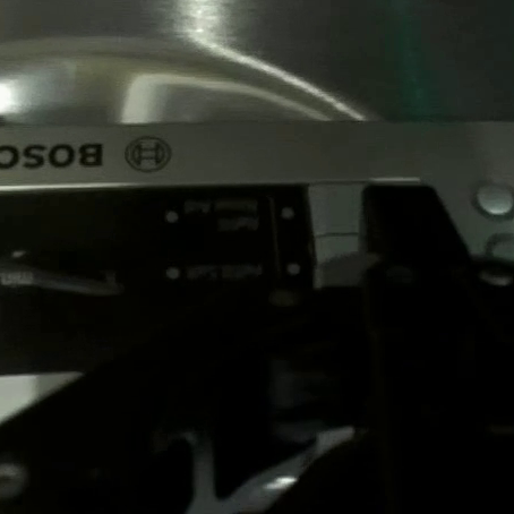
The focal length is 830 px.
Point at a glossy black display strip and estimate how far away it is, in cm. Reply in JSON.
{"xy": [61, 272], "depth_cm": 19.2}
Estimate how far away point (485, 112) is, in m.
0.254
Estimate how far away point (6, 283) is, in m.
0.190
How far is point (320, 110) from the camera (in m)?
0.251
